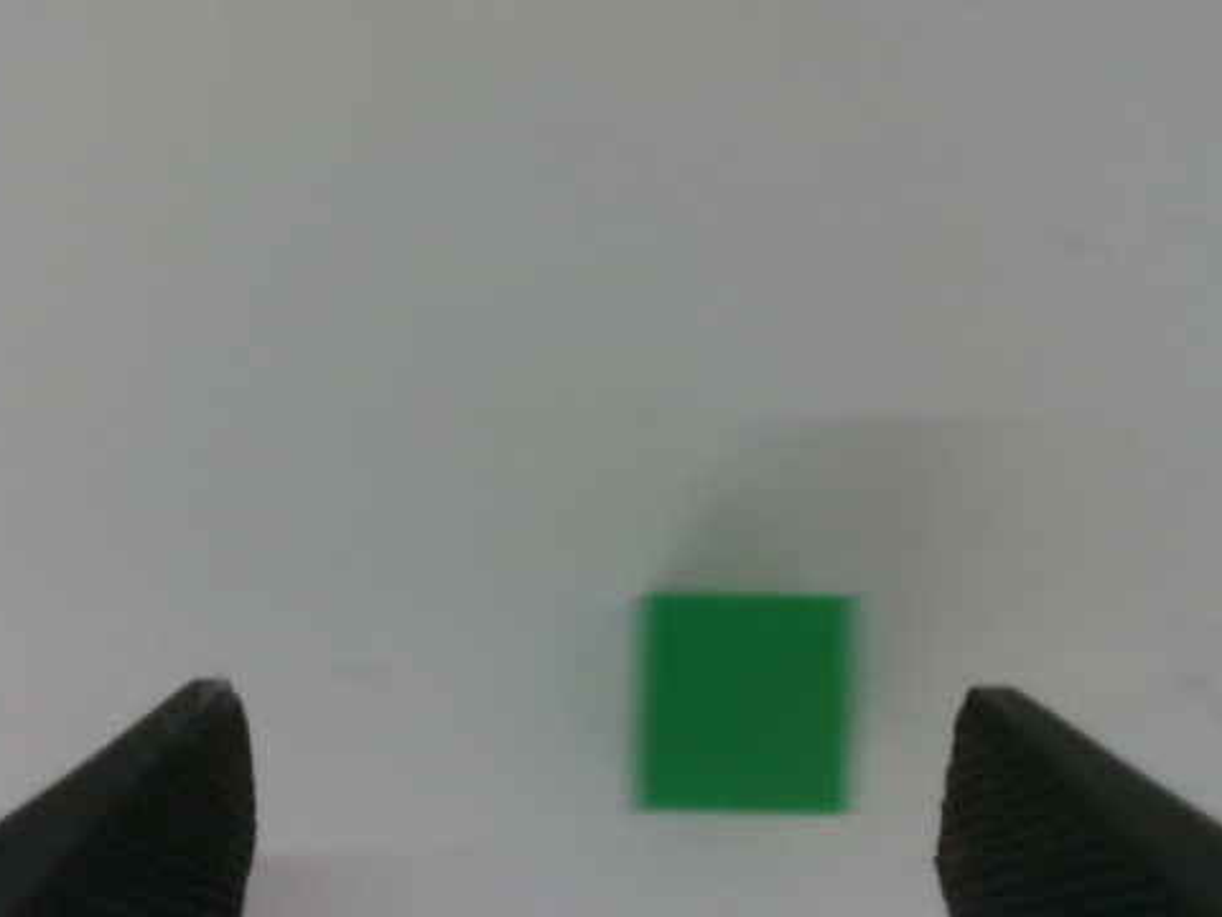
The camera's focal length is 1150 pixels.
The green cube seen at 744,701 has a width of 1.9 inches.
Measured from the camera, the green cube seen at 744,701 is 10.7 inches away.
